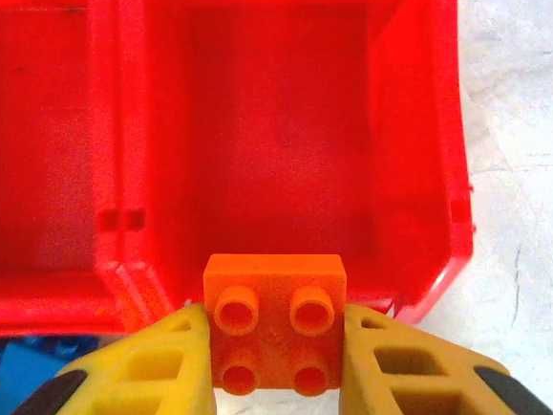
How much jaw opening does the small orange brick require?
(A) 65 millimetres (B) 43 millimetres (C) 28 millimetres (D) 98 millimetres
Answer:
(C)
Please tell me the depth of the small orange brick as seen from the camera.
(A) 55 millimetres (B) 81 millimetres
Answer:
(B)
